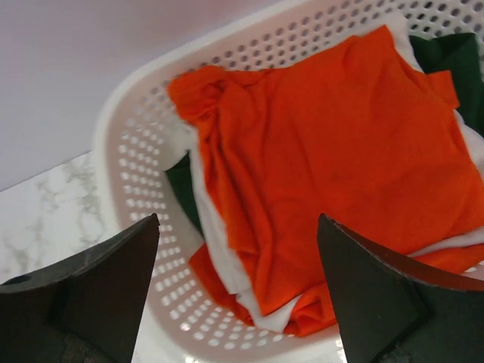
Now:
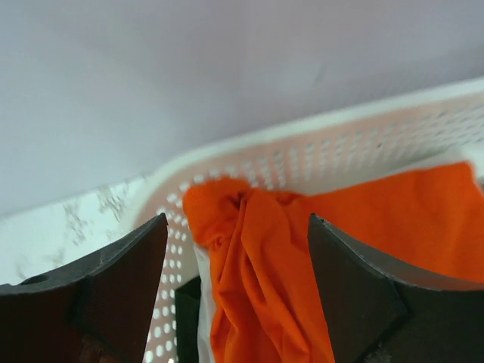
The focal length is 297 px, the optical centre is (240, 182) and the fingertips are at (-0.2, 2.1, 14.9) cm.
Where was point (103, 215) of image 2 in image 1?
[71, 185]
